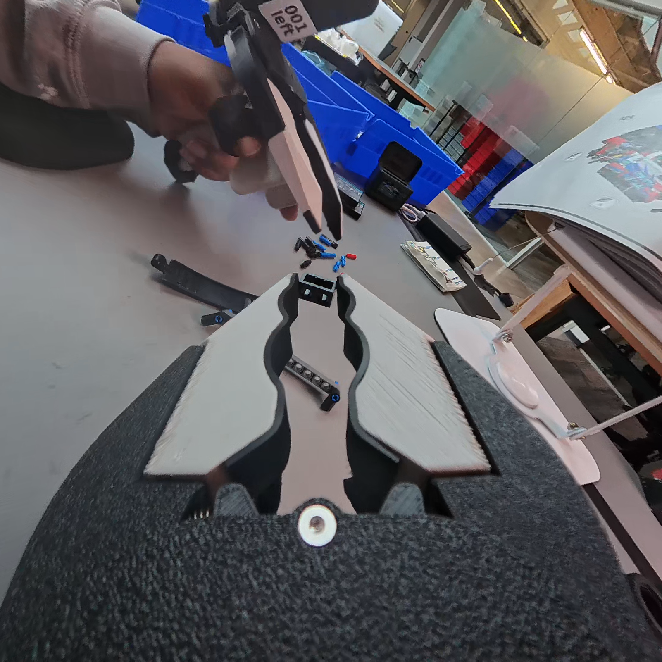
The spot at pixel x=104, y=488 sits 0.06 m from the camera.
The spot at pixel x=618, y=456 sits 0.48 m from the camera.
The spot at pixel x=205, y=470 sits 0.06 m from the camera.
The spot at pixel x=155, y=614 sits 0.04 m from the camera.
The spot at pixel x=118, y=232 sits 0.23 m from the camera.
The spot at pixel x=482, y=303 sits 0.56 m from the camera.
